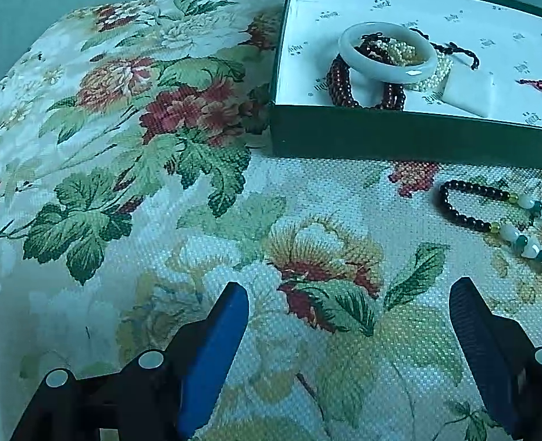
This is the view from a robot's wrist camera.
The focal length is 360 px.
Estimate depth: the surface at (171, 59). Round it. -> 0.25 m
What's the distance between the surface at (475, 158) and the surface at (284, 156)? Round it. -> 0.11 m
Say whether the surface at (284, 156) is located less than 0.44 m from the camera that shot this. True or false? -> true
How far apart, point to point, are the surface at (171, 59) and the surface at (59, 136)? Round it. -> 0.10 m
